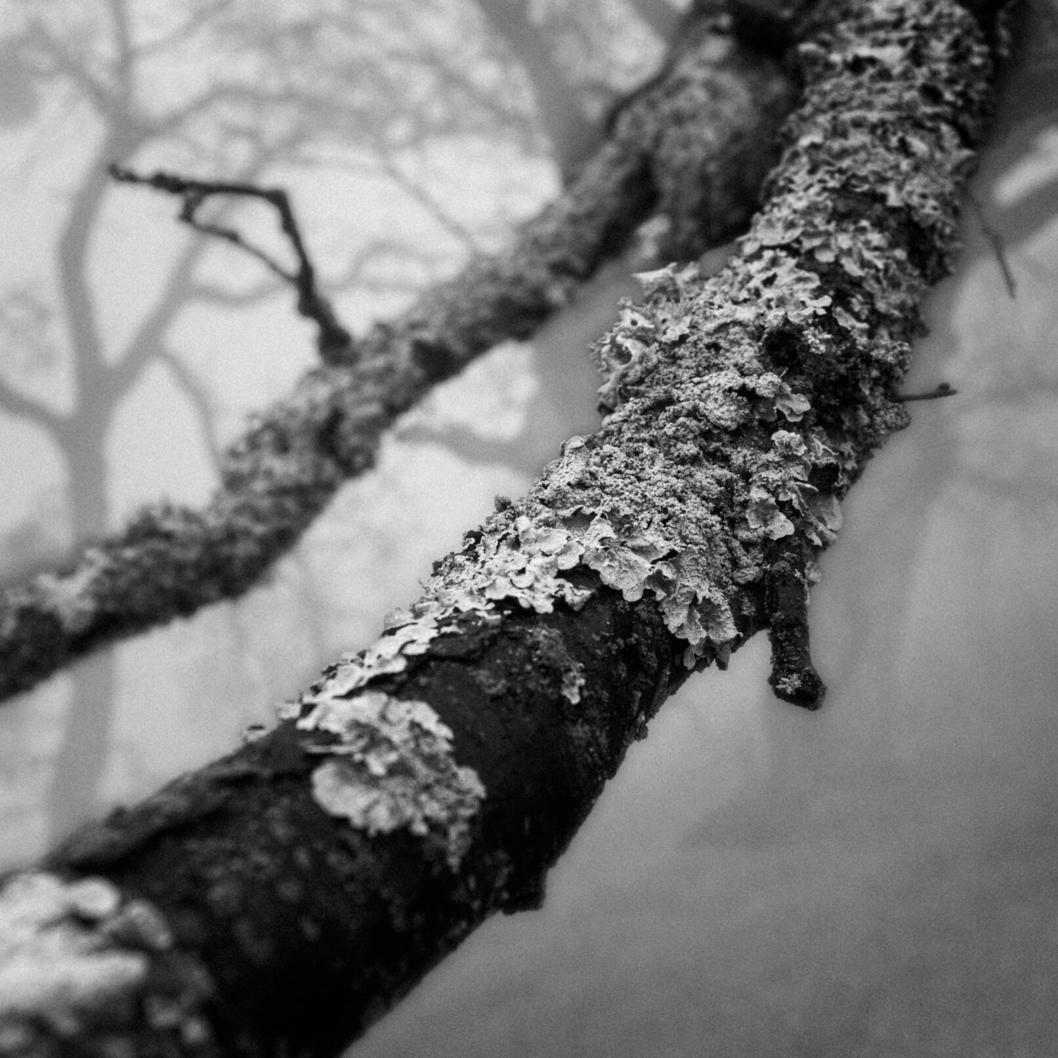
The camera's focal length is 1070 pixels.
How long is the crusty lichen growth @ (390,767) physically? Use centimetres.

About 4.5 cm.

